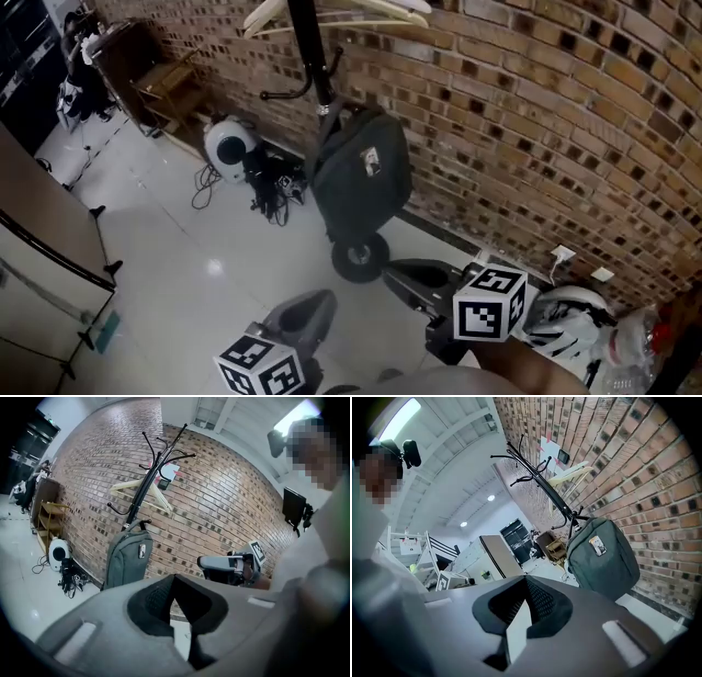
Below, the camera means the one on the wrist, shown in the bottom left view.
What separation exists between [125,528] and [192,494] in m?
0.642

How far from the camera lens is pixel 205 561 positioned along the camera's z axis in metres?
0.156

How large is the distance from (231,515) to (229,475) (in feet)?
1.619

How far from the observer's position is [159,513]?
0.724 m

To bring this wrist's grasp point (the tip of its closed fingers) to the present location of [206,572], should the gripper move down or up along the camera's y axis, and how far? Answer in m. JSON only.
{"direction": "down", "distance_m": 0.029}

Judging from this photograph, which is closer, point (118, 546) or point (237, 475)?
point (118, 546)

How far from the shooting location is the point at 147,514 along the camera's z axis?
2.364ft

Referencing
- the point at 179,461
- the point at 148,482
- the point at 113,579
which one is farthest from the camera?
the point at 179,461

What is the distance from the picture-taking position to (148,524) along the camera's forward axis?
0.727 meters

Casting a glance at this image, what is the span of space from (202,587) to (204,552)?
75.2 cm

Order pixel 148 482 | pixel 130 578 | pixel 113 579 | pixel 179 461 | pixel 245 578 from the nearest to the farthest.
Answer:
1. pixel 245 578
2. pixel 113 579
3. pixel 130 578
4. pixel 148 482
5. pixel 179 461

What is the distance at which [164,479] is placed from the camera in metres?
0.694

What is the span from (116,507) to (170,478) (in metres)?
0.607

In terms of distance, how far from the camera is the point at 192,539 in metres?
0.751

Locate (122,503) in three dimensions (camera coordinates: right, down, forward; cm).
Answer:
(-51.2, -32.3, 70.3)

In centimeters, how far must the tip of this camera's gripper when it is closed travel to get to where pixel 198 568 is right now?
75.2

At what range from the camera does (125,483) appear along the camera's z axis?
42.7 cm

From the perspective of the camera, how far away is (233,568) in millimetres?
142

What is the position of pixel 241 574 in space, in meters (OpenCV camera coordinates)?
(0.148, 0.088, 0.146)

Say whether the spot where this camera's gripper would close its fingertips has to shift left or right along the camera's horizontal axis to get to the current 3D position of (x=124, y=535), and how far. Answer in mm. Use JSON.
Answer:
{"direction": "left", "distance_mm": 215}

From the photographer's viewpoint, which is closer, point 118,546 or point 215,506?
point 118,546

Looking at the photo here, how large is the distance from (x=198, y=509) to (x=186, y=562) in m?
0.514

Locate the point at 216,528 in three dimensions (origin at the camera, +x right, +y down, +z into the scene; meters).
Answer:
(0.403, -0.079, 0.752)

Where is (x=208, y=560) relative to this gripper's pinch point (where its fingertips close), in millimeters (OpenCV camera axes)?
(60, -3, 46)

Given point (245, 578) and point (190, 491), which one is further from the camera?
point (190, 491)

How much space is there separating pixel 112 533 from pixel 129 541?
60.1 cm

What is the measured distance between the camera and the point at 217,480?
72.1 centimetres
